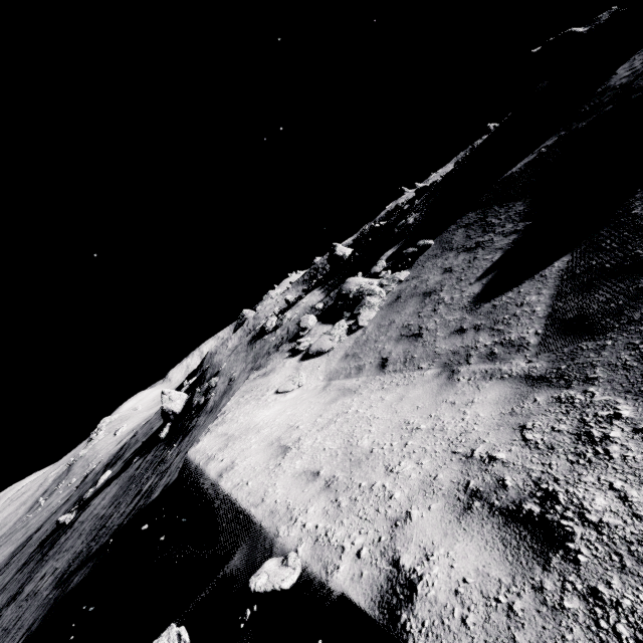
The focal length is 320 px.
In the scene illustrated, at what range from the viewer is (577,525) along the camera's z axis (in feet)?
6.64

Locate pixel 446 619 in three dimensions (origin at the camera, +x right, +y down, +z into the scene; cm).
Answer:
(74, 176, 190)

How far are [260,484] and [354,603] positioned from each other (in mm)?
2571

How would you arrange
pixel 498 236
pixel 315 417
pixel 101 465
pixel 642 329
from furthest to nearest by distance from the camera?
pixel 101 465 → pixel 498 236 → pixel 315 417 → pixel 642 329

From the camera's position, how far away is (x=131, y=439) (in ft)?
232

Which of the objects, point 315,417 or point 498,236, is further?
point 498,236

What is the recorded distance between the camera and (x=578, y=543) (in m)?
1.92

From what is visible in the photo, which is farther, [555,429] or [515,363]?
[515,363]

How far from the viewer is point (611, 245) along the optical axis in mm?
5168

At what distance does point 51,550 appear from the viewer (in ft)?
112

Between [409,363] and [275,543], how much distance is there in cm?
455

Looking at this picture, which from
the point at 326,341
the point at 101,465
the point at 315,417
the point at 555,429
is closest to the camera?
the point at 555,429

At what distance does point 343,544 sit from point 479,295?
605 centimetres

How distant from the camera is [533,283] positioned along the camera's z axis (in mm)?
6137

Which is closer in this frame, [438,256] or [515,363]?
[515,363]

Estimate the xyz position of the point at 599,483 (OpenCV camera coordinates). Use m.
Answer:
(1.92, 1.12, 2.22)

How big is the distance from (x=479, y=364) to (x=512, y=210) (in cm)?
705

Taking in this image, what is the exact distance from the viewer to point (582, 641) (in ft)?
4.93

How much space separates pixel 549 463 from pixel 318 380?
298 inches

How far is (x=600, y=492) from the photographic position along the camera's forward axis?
7.06ft

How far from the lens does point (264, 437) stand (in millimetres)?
6602

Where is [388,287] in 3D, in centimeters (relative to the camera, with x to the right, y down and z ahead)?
(257, -130, 1238)

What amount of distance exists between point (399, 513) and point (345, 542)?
0.56m
